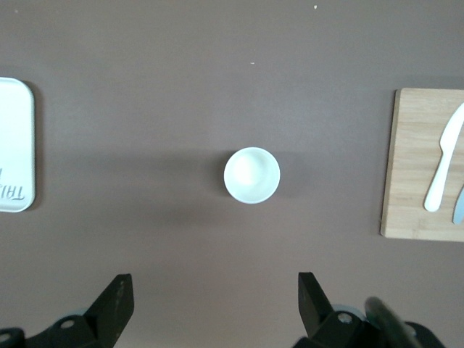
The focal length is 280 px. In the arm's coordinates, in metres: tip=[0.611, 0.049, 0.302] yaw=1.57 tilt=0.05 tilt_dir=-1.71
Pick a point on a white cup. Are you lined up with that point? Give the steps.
White cup: pixel (251, 172)
Spot straight below the gripper: (234, 191)
Error right in the picture ~ 0.029 m
Error up in the picture ~ 0.033 m
Picture right, in the arm's axes = (cos(yaw), sin(yaw)) = (cos(1.57), sin(1.57)) = (0.001, 1.000)
Picture up, in the arm's axes = (-sin(yaw), cos(yaw)) = (-1.000, 0.001)
Move = error right * picture right + error up * picture up = 0.029 * (0.001, 1.000) + 0.033 * (-1.000, 0.001) = (-0.033, 0.029) m
Target = tip + move = (0.611, 0.049) + (-0.033, 0.029) = (0.578, 0.078) m
Length of the move = sqrt((-0.033)**2 + 0.029**2) = 0.044 m
Lined up (within 0.02 m)? 0.044 >= 0.02, so no
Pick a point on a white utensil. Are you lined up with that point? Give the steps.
White utensil: pixel (448, 139)
Spot straight below the gripper: (234, 191)
Error right in the picture ~ 0.333 m
Error up in the picture ~ 0.081 m
Picture right, in the arm's axes = (cos(yaw), sin(yaw)) = (cos(1.57), sin(1.57)) = (0.001, 1.000)
Picture up, in the arm's axes = (-sin(yaw), cos(yaw)) = (-1.000, 0.001)
Move = error right * picture right + error up * picture up = 0.333 * (0.001, 1.000) + 0.081 * (-1.000, 0.001) = (-0.081, 0.333) m
Target = tip + move = (0.611, 0.049) + (-0.081, 0.333) = (0.530, 0.382) m
Length of the move = sqrt((-0.081)**2 + 0.333**2) = 0.343 m
Lined up (within 0.02 m)? 0.343 >= 0.02, so no
